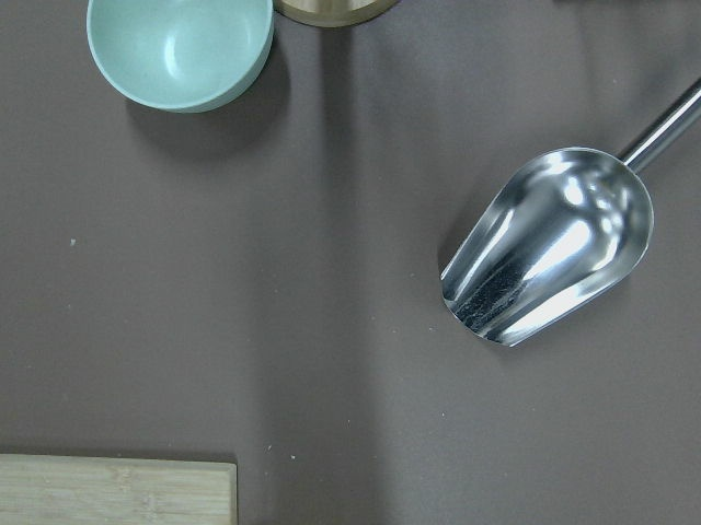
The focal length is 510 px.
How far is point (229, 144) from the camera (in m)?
0.40
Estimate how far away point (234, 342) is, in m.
0.39
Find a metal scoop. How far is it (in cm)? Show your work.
Position in the image: (565, 230)
Opposite edges: (549, 153), (625, 274)
Size in the image = √((625 − 549)² + (274 − 153)²) = 143 px
True size ≈ 9.4 cm
Distance from the camera = focal length × true size / size in the image = 510 × 9.4 / 143 = 33.5 cm
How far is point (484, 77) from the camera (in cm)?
37.9
